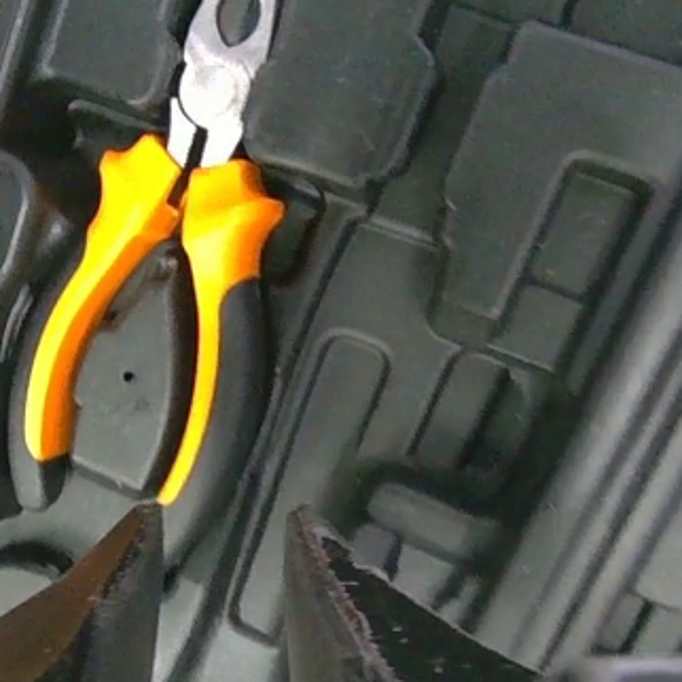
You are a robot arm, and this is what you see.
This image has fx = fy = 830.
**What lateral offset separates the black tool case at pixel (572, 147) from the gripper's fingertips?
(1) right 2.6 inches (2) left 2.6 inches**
1

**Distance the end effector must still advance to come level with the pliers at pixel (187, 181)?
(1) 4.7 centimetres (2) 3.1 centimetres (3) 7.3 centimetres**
3

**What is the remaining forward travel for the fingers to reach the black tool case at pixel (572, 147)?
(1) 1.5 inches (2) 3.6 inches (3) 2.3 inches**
3

